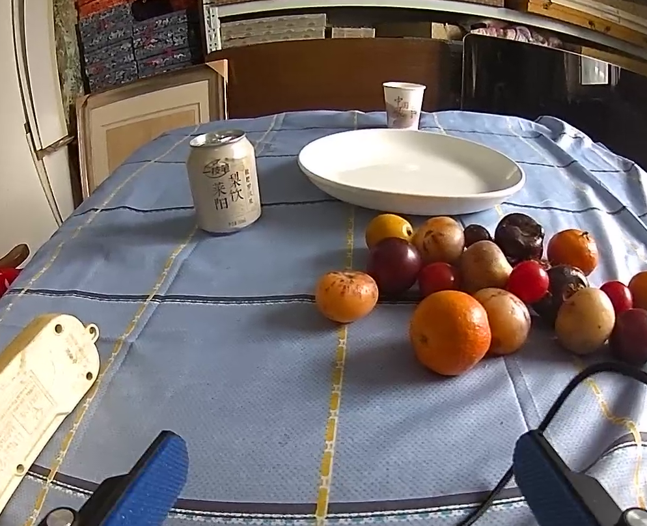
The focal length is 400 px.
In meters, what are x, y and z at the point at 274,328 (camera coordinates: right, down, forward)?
(-0.033, 0.043, 0.263)

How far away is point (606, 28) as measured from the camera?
112.4 centimetres

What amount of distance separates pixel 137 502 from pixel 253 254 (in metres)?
0.282

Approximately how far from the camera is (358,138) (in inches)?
21.03

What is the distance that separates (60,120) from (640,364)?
1.860 metres

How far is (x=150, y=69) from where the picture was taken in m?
1.427

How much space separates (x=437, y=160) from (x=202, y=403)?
1.443ft

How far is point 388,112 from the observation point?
667mm

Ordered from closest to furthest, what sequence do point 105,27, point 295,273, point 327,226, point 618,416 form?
point 618,416 < point 295,273 < point 327,226 < point 105,27

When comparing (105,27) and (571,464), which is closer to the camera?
(571,464)

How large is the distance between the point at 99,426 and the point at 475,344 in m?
0.223

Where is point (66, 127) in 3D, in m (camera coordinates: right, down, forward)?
(-1.084, -0.615, 1.376)

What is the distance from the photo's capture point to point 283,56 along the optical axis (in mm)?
1354

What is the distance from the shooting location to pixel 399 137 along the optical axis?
1.797 feet

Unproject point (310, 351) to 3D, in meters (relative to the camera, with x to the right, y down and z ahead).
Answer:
(-0.008, 0.054, 0.242)

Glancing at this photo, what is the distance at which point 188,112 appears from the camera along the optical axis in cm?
138.2

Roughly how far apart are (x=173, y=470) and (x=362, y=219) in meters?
0.323

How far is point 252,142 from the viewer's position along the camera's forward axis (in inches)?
25.54

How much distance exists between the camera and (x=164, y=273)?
1.089 ft

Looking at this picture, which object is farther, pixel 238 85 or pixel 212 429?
pixel 238 85

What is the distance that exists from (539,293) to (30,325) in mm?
331

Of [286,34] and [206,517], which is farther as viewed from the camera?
[286,34]

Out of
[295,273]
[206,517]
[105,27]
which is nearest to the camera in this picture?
[206,517]
